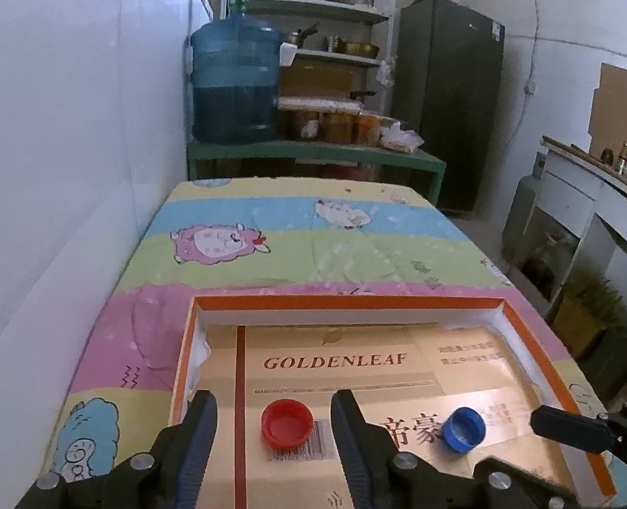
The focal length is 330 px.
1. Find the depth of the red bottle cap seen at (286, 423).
That's 17.2 cm.
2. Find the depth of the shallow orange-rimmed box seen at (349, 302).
That's 26.7 cm.
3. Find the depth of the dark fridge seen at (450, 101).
That's 176.1 cm.
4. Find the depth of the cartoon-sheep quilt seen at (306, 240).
That's 41.5 cm.
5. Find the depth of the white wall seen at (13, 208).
That's 14.3 cm.
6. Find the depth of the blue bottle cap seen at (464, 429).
That's 18.4 cm.
